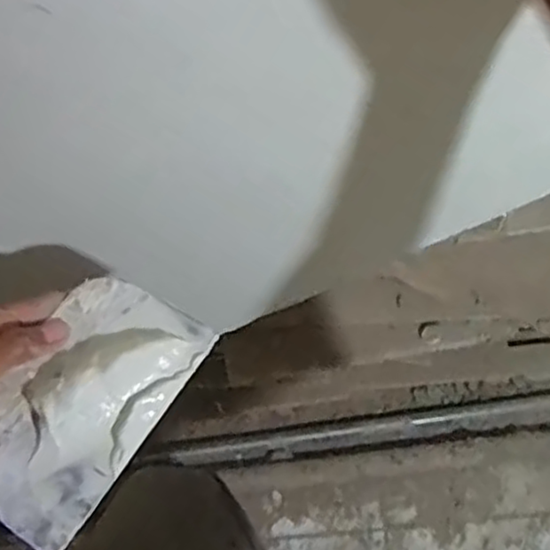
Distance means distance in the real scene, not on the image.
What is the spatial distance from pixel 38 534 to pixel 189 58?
0.28 metres

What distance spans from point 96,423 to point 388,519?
0.59m

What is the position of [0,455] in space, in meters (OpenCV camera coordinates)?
(-0.150, 0.098, 0.398)

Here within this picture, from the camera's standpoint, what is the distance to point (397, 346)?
0.75m

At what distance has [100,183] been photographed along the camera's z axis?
521 mm

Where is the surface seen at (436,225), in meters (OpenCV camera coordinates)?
(0.122, -0.037, 0.529)

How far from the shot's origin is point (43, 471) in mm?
393

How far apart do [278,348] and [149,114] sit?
0.32 m

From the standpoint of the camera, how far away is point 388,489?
0.90m

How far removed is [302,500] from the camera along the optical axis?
2.951ft

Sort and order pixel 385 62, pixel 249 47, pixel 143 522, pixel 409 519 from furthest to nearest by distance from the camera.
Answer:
pixel 409 519 > pixel 143 522 > pixel 249 47 > pixel 385 62

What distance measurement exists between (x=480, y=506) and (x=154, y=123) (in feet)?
2.16

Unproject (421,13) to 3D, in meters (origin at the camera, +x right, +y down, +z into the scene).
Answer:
(0.075, -0.134, 0.352)

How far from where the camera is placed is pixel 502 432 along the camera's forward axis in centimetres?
92.4

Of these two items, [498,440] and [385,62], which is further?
[498,440]

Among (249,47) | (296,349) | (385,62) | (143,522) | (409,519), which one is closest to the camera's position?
(385,62)

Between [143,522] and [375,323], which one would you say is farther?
[375,323]

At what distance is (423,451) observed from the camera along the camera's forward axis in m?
0.92

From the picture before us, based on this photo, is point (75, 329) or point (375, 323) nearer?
point (75, 329)

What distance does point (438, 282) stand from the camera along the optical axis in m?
0.78

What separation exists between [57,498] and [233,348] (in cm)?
35.4

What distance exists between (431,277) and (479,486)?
0.30m

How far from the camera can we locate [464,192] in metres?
0.51
